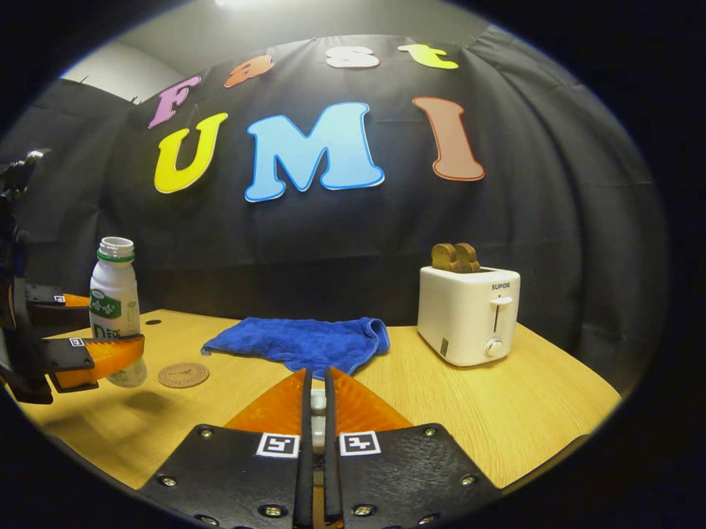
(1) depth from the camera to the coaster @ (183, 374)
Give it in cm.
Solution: The coaster @ (183, 374) sits about 25.3 cm away.
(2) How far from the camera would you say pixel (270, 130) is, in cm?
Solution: About 52.4 cm from the camera.
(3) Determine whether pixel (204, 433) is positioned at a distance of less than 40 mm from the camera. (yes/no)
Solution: No
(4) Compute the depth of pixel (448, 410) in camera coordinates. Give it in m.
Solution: It's 0.203 m away.
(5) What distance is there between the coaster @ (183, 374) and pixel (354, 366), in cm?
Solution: Roughly 26.6 cm in a straight line.
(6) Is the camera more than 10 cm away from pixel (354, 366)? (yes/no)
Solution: Yes
